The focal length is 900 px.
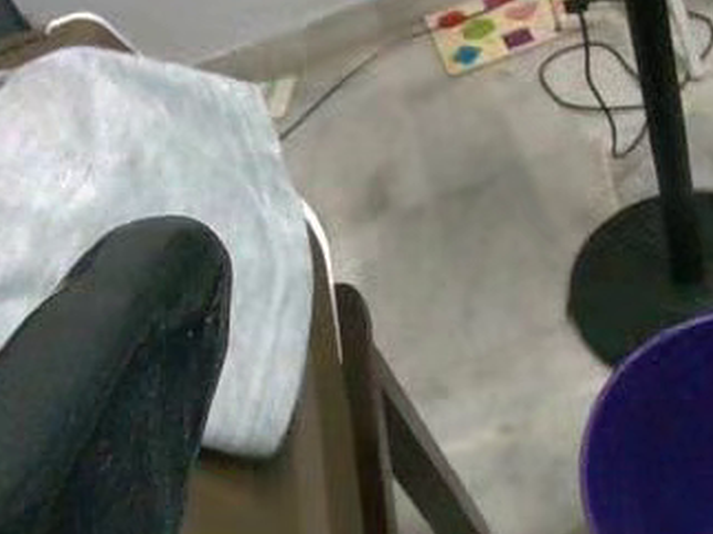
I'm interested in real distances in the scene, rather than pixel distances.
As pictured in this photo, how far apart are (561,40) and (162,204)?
121.0 cm

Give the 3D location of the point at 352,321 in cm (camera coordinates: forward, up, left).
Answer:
(65.4, -3.8, 0.2)

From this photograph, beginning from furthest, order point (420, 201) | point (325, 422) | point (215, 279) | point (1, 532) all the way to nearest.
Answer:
point (420, 201)
point (325, 422)
point (215, 279)
point (1, 532)

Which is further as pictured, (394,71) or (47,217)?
(394,71)

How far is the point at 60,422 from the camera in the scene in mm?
65

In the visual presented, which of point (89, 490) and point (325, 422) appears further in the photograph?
point (325, 422)

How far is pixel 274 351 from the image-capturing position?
0.357 m

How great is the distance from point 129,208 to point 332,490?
16.3 cm

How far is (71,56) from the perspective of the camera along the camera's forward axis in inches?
15.89

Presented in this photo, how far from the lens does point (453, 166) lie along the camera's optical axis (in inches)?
52.46

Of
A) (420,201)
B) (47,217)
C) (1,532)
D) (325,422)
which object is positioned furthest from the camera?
(420,201)

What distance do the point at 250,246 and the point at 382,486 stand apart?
243 millimetres

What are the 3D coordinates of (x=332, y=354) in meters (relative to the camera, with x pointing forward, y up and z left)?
(0.490, -0.046, 0.012)

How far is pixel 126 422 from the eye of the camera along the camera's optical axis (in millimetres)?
73

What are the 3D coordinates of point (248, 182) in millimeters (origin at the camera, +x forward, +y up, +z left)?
(396, 37, 46)

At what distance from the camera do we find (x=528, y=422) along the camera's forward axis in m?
1.031

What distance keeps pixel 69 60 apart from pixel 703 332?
52.0cm

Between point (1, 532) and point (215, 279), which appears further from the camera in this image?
point (215, 279)

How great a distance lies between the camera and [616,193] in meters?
1.204

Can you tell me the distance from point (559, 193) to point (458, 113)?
252 millimetres

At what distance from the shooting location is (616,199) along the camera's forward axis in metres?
1.195

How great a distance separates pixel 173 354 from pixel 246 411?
261 millimetres

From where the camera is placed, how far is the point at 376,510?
1.803 ft
